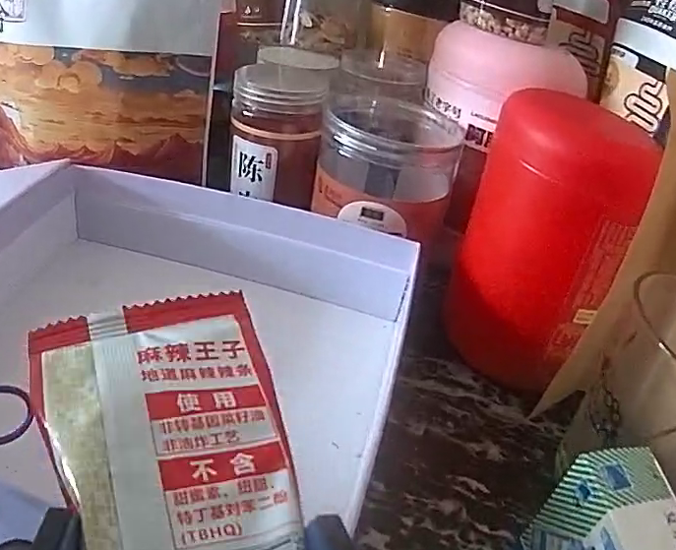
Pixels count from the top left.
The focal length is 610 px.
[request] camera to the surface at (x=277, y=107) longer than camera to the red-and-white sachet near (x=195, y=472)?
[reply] yes
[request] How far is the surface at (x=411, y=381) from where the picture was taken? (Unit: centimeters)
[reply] 33.3 centimeters
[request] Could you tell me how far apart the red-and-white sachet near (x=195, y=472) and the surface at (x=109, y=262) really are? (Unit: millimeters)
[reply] 279 millimeters
